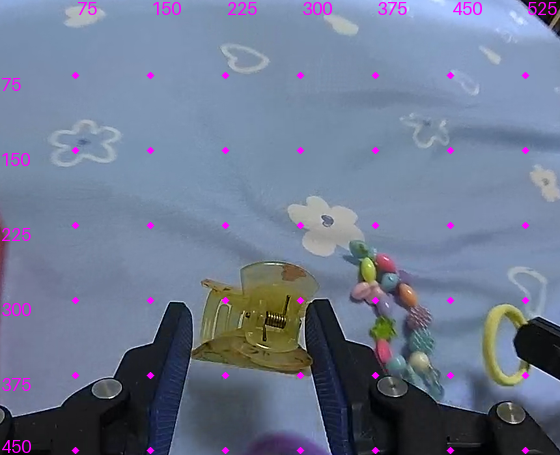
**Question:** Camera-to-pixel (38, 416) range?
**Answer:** Around 67 mm

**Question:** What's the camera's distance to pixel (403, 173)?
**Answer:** Around 234 mm

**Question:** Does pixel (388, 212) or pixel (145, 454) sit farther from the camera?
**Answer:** Pixel (388, 212)

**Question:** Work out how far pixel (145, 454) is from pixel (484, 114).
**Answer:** Around 348 mm

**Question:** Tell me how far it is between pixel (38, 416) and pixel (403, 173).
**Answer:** Around 221 mm

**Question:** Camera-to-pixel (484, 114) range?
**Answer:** Around 309 mm

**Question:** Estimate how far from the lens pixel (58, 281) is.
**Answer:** Around 146 mm

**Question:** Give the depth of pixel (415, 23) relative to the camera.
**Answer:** Around 384 mm

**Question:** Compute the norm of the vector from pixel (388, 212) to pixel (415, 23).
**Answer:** Around 289 mm

